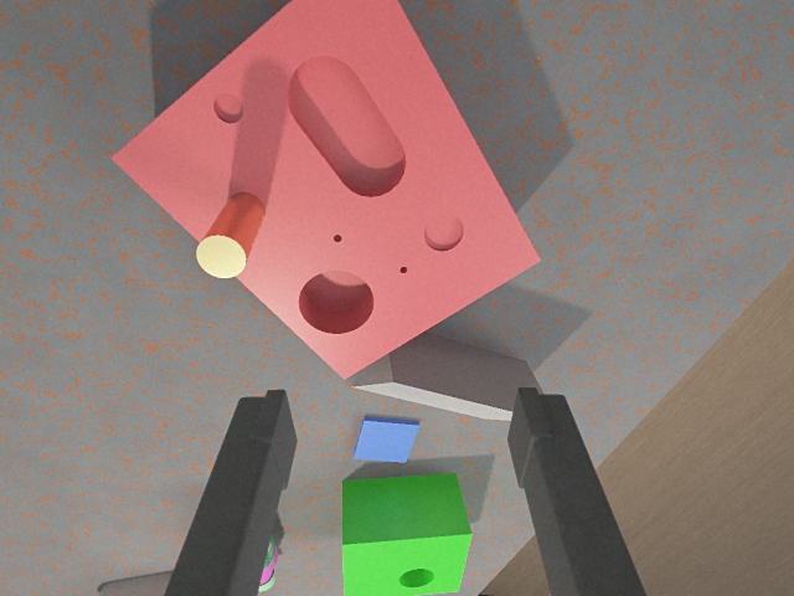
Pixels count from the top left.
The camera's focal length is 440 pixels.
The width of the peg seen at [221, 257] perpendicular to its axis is 0.9 inches.
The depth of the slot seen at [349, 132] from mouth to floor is 0.5 inches.
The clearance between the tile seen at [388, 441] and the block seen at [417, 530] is 1.3 inches.
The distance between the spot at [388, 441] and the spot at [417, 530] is 3.8 inches.
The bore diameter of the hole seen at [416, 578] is 1.6 inches.
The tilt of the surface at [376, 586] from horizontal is 0 degrees.
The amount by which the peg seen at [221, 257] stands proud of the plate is 2.5 inches.
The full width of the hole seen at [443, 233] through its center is 1.0 inches.
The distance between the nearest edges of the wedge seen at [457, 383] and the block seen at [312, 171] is 0.6 inches.
